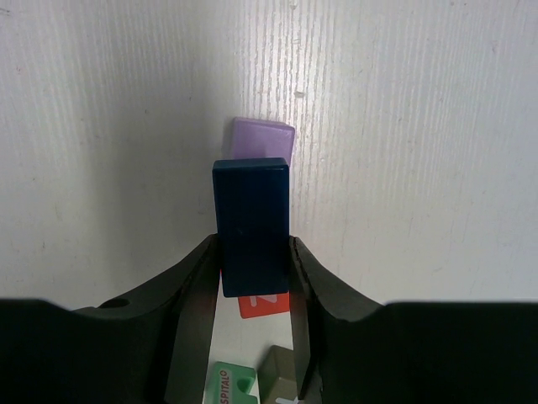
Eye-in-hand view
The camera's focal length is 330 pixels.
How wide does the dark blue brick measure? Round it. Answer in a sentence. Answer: To grasp the dark blue brick, the gripper must open about 0.03 m.
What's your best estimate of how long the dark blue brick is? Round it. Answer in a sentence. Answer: The length of the dark blue brick is about 0.06 m.
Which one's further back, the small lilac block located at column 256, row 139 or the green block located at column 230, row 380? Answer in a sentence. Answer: When the small lilac block located at column 256, row 139 and the green block located at column 230, row 380 are compared by camera distance, the farther is the green block.
